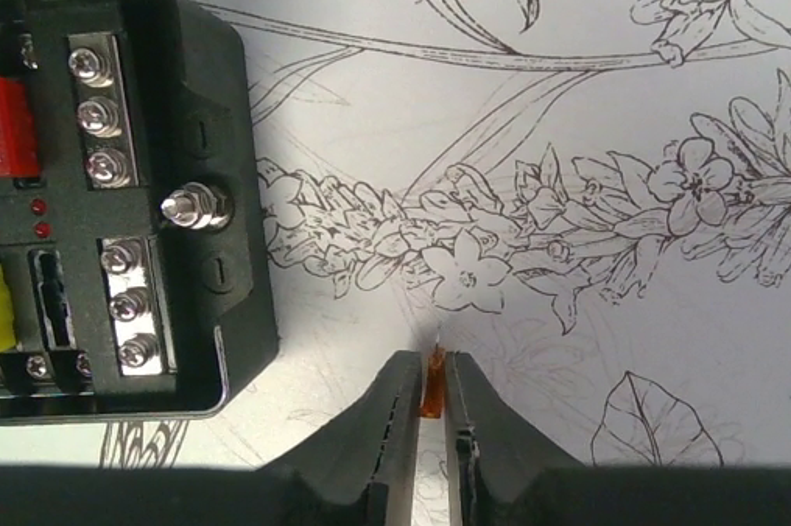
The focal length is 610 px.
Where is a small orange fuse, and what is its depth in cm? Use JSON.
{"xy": [433, 397], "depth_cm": 15.2}
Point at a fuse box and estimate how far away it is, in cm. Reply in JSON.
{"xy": [105, 280], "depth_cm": 13.0}
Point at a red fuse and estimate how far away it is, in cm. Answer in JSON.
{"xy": [5, 125], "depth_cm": 11.8}
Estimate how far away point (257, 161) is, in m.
0.148
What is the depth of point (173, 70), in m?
0.124
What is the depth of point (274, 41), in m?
0.143
